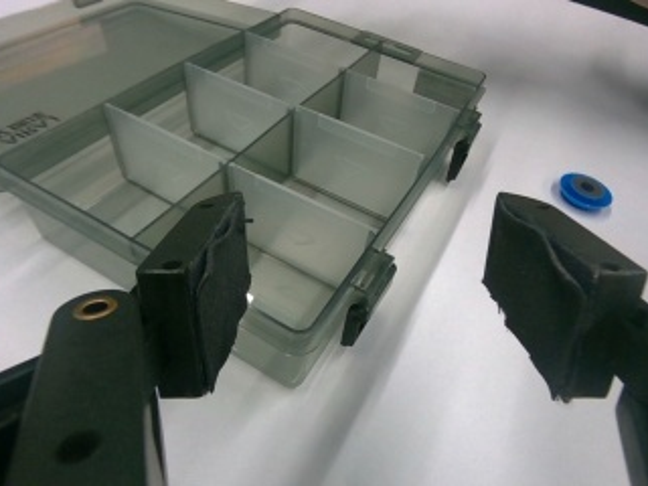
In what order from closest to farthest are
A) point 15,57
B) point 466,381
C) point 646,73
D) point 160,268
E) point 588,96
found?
point 160,268, point 466,381, point 15,57, point 588,96, point 646,73

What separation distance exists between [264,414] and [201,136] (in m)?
0.156

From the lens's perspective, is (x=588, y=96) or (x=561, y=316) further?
(x=588, y=96)

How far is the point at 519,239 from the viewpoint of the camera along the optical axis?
0.285 ft

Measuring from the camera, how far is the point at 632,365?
0.218 feet

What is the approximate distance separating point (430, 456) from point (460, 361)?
0.130ft

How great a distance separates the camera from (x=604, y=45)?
415 mm

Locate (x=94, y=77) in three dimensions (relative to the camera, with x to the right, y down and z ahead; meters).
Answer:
(-0.141, -0.102, 0.273)

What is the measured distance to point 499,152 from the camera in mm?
268

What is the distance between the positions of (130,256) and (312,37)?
0.199 m

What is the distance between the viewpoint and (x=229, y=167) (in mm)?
168

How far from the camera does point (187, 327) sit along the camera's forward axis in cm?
7.5

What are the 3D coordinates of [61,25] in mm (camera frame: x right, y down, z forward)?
(-183, -152, 311)

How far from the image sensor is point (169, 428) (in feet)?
0.466

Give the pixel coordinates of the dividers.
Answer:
(339, 160)

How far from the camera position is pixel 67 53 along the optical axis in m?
0.288

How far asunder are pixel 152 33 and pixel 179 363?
314 mm

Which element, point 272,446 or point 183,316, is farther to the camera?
point 272,446
